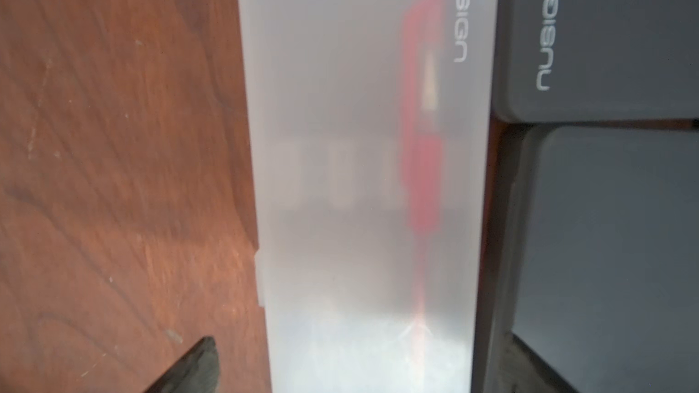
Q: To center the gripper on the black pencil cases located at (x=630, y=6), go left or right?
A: right
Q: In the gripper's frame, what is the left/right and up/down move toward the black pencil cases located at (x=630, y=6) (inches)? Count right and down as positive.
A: (2.9, -3.4)
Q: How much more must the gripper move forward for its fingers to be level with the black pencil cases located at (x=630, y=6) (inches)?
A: 1.2
